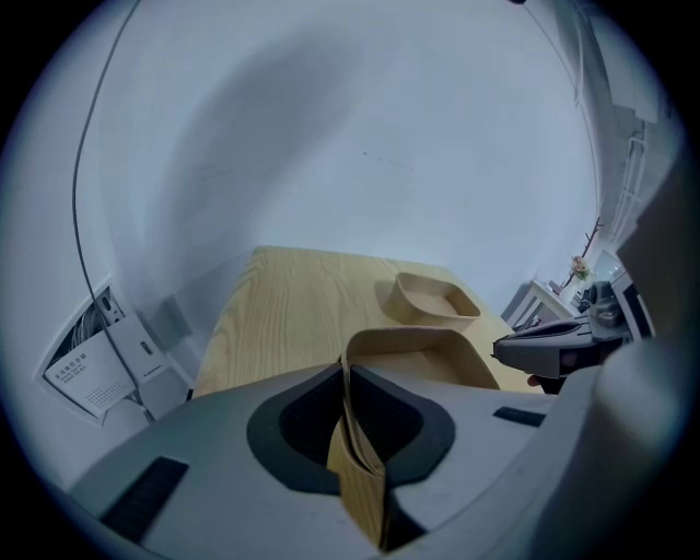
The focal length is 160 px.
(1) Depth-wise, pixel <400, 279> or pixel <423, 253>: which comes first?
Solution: pixel <400, 279>
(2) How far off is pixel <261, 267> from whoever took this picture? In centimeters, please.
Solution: 29.4
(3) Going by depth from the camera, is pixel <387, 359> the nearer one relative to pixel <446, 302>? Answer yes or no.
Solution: Yes
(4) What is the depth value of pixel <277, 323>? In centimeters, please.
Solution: 20.5
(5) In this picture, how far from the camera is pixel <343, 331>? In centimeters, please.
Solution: 22.1
